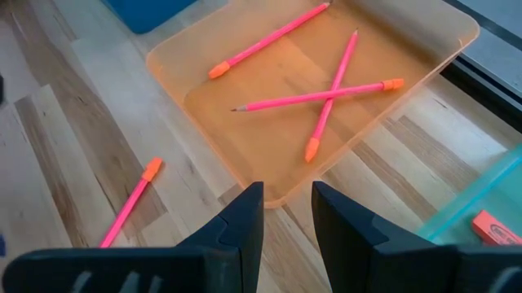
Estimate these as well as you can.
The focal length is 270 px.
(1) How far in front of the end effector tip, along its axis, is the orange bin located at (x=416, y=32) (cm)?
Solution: ~22.1 centimetres
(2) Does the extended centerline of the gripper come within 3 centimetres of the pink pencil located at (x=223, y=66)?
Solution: no
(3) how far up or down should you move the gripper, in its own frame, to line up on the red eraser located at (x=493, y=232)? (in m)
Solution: 0.085 metres down
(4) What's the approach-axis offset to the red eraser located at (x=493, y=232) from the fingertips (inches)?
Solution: ~3.2 inches
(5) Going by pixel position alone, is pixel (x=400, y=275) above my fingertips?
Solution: no
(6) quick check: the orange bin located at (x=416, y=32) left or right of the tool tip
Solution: right
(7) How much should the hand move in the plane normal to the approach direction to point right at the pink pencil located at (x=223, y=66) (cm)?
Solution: 6.0 centimetres left; 3.6 centimetres up
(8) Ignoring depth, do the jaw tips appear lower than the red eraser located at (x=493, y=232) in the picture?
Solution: no
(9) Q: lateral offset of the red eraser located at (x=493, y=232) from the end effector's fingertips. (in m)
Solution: 0.176 metres right
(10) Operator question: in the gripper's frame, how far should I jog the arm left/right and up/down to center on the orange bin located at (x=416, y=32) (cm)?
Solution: 15.5 centimetres right; 7.3 centimetres up
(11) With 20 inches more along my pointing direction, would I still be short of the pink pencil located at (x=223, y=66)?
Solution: no
